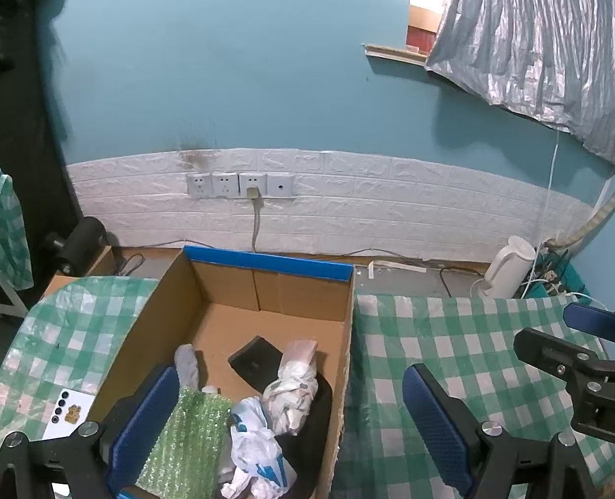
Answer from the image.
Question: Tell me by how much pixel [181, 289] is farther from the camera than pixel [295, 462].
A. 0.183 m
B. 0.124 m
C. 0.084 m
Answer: B

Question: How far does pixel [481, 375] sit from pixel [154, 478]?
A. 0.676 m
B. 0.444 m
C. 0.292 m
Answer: B

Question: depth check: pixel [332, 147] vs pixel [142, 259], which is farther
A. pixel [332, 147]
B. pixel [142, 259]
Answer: B

